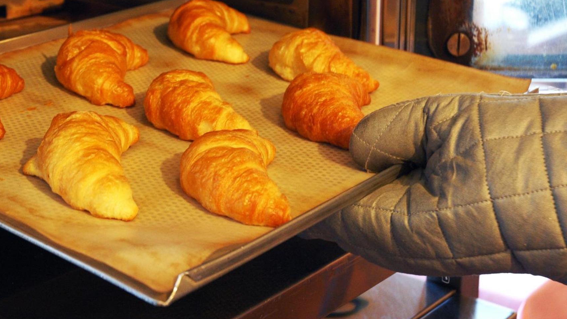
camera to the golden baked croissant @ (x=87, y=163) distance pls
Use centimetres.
100.3 cm
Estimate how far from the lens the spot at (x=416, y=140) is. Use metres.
1.039 m
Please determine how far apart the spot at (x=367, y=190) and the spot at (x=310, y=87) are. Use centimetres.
16.3 cm
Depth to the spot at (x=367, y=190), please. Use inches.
40.2 in
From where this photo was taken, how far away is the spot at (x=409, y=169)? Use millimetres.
1072 mm
